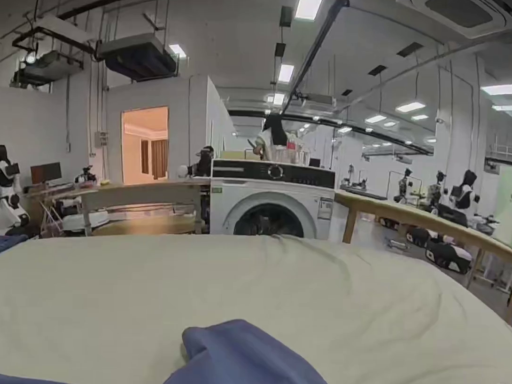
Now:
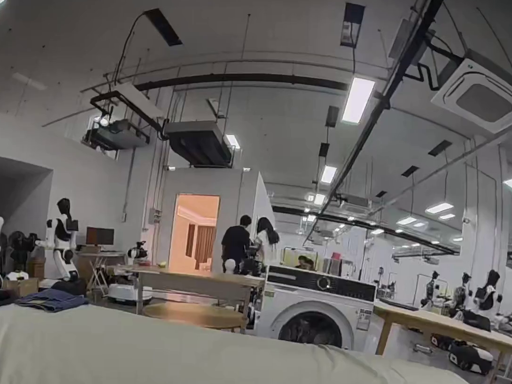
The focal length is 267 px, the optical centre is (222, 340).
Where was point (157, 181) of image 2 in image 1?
[98, 104]
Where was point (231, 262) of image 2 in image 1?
[184, 168]
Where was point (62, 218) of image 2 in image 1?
[1, 165]
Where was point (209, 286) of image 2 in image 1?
[154, 193]
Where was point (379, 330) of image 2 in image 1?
[344, 219]
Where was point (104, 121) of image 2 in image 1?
[31, 58]
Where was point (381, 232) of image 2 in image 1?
[349, 130]
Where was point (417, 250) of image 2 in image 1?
[389, 149]
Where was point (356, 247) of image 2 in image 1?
[323, 146]
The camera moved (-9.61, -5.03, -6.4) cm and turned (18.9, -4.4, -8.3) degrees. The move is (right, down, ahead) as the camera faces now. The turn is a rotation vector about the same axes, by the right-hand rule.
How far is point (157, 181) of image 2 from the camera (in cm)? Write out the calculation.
In image 1: (98, 104)
Lens distortion: too large to triangulate
Depth ~ 563.8 cm
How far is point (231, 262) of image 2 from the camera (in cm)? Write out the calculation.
In image 1: (184, 168)
Lens distortion: too large to triangulate
Depth ~ 276.3 cm
